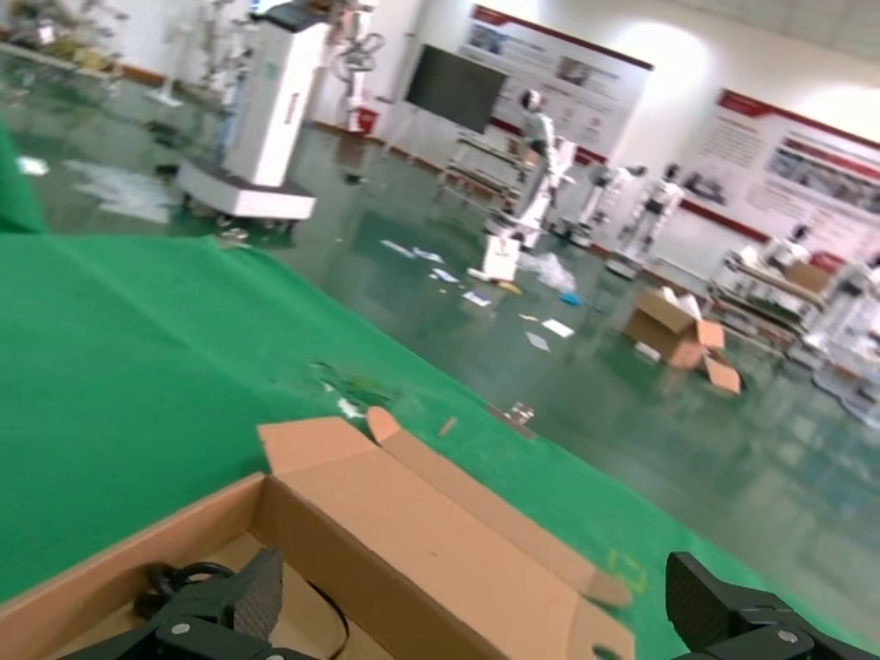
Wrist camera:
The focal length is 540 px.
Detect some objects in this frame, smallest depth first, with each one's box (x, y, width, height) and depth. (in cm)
- open cardboard box: [0, 408, 634, 252], 37.5 cm
- open cardboard box: [623, 290, 117, 103], 390.1 cm
- clear plastic bag: [518, 253, 58, 40], 503.3 cm
- white humanoid robot: [804, 254, 76, 97], 516.4 cm
- white humanoid robot: [484, 91, 92, 158], 562.1 cm
- wall poster: [683, 91, 197, 170], 595.7 cm
- white humanoid robot: [608, 164, 77, 115], 626.8 cm
- white humanoid robot: [561, 165, 87, 84], 645.8 cm
- wall poster: [459, 6, 194, 156], 648.9 cm
- black display board: [406, 45, 100, 88], 657.6 cm

